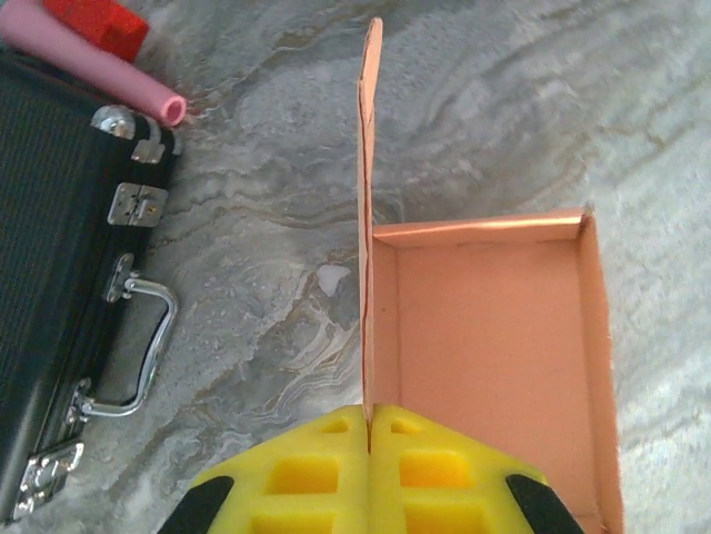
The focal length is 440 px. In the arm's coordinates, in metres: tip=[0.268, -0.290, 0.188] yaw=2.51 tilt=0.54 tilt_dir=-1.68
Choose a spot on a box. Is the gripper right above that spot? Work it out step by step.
Box: at (489, 346)
Spot straight below the gripper: (446, 334)
Gap right in the image ≈ 0.023 m
Gap up in the image ≈ -0.006 m
Image right, in the arm's axes = (cos(yaw), sin(yaw)) = (cos(2.51), sin(2.51)) = (-0.807, 0.590)
Image up, in the arm's axes = (-sin(yaw), cos(yaw)) = (-0.590, -0.807)
Move = gap right * image right + gap up * image up = 0.023 * (-0.807, 0.590) + (-0.006) * (-0.590, -0.807) = (-0.015, 0.018) m
Goal = tip + move = (0.268, -0.290) + (-0.015, 0.018) = (0.253, -0.272) m
Length of the move = sqrt((-0.015)^2 + 0.018^2) = 0.023 m
Lined up (within 0.02 m)? 0.023 >= 0.02, so no
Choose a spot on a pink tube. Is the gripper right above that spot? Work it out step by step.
Pink tube: at (101, 78)
Spot straight below the gripper: (446, 334)
Gap right in the image ≈ -0.221 m
Gap up in the image ≈ 0.164 m
Image right, in the arm's axes = (cos(yaw), sin(yaw)) = (cos(2.51), sin(2.51)) = (-0.807, 0.590)
Image up, in the arm's axes = (-sin(yaw), cos(yaw)) = (-0.590, -0.807)
Move = gap right * image right + gap up * image up = -0.221 * (-0.807, 0.590) + 0.164 * (-0.590, -0.807) = (0.082, -0.263) m
Goal = tip + move = (0.268, -0.290) + (0.082, -0.263) = (0.350, -0.553) m
Length of the move = sqrt(0.082^2 + (-0.263)^2) = 0.275 m
Lined up (within 0.02 m)? 0.275 >= 0.02, so no
